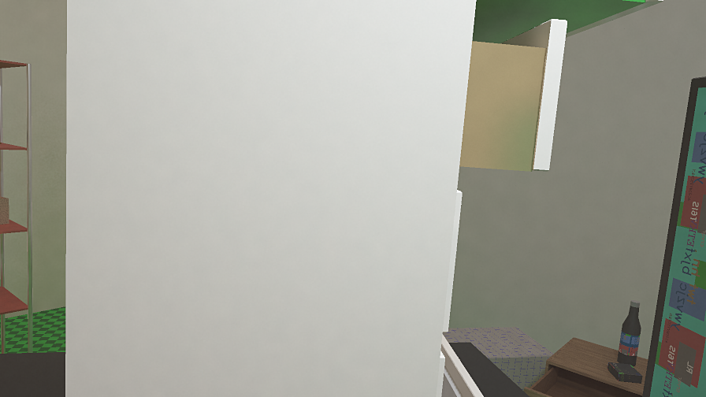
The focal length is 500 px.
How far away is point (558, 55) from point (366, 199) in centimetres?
17.4

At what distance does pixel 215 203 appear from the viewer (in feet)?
1.08

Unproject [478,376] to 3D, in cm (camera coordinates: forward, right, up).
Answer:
(90.8, 22.8, -32.2)

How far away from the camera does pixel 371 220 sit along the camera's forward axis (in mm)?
339

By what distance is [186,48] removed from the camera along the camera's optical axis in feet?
1.03

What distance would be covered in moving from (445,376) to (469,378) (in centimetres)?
5.2

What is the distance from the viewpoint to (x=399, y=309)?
0.35m

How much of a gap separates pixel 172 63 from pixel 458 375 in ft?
1.70

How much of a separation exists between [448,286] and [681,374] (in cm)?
21.4

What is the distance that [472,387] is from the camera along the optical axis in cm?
60.1

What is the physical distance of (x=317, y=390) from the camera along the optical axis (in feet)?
1.15

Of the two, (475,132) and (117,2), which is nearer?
(117,2)

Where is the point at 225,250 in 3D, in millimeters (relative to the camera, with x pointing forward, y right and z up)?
(333, -85, -34)

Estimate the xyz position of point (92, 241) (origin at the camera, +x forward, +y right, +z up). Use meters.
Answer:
(0.325, -0.169, -0.028)

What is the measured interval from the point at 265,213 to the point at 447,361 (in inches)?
18.19

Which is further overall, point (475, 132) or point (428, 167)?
point (475, 132)

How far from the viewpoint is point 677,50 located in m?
2.43

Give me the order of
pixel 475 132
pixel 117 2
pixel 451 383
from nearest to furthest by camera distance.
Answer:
pixel 117 2 < pixel 475 132 < pixel 451 383

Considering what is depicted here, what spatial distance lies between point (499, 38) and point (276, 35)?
288 millimetres

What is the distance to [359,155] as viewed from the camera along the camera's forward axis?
333mm

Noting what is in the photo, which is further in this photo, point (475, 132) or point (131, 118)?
point (475, 132)

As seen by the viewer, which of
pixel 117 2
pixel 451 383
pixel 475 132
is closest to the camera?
pixel 117 2

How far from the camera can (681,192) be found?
419 millimetres
